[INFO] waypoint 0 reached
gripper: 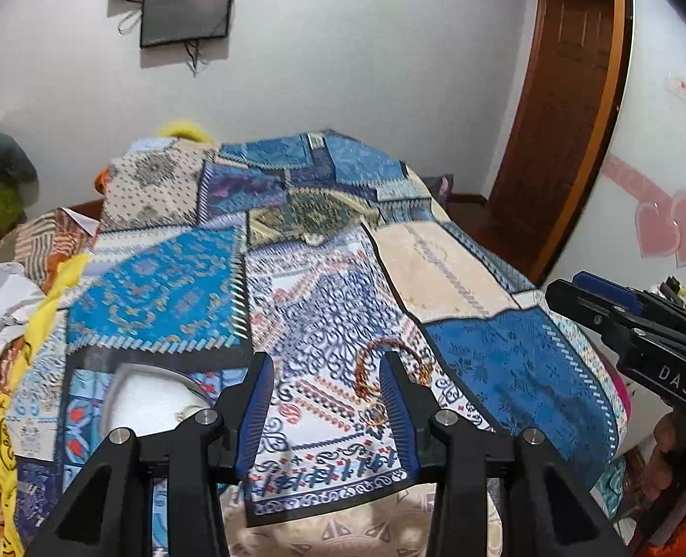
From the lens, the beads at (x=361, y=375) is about 0.226 meters away.
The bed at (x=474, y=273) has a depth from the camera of 0.387 meters.
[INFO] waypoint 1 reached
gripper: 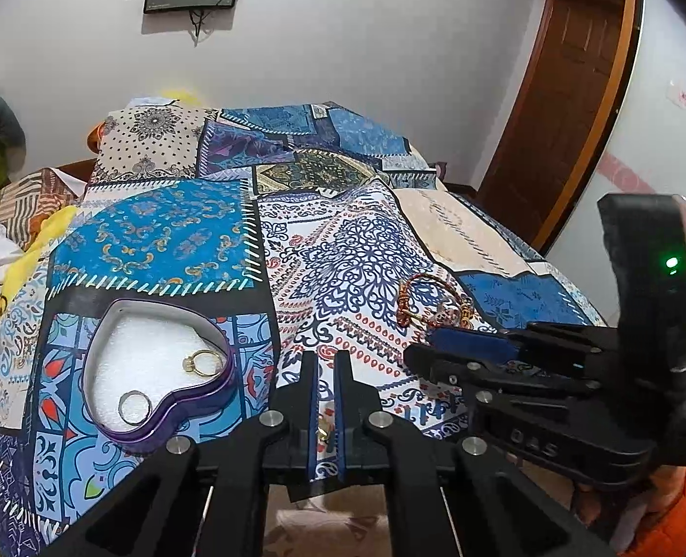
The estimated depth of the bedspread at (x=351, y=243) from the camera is 0.255 meters.
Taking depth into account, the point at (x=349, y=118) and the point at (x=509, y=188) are 1.586 meters apart.
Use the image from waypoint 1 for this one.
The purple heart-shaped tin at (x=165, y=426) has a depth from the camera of 0.130 meters.
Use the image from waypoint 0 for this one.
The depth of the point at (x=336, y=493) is 0.145 meters.
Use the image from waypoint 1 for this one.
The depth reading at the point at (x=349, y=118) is 0.757 meters.
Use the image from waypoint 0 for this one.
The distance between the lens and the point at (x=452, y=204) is 2.105 meters.
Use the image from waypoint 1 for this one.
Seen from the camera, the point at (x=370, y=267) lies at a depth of 0.230 meters.
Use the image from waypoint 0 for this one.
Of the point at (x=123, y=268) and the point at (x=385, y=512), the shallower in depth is the point at (x=385, y=512).
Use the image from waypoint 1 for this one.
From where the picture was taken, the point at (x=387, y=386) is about 0.162 meters away.
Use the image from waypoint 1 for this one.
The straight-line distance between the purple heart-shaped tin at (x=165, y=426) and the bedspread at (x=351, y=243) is 0.197 meters.
